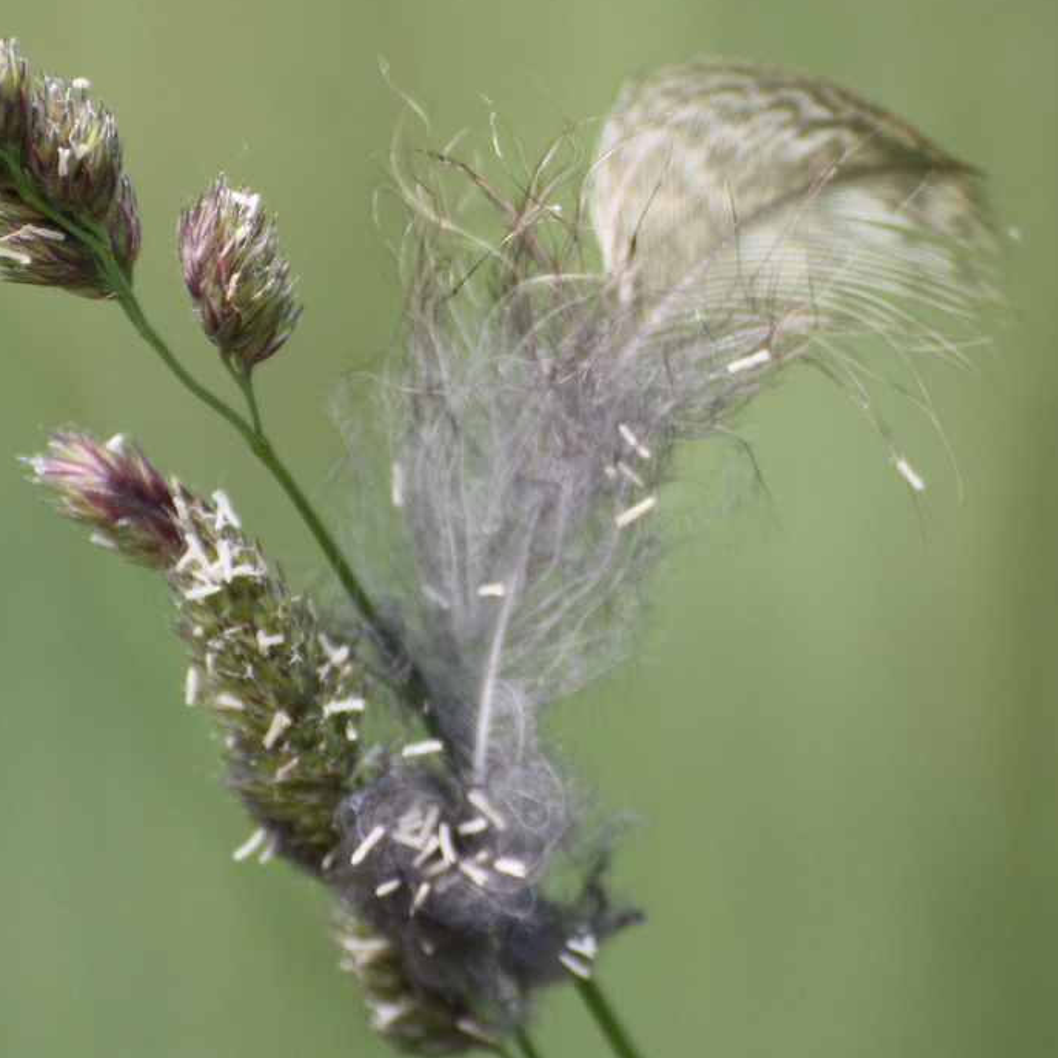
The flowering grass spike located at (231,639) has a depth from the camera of 82 mm.
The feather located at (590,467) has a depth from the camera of 94 mm.
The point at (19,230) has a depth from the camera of 81 mm.
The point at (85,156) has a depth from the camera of 82 mm.
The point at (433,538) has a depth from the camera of 97 mm.
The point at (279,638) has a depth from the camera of 82 mm.
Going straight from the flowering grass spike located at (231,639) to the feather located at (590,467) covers 22 mm.
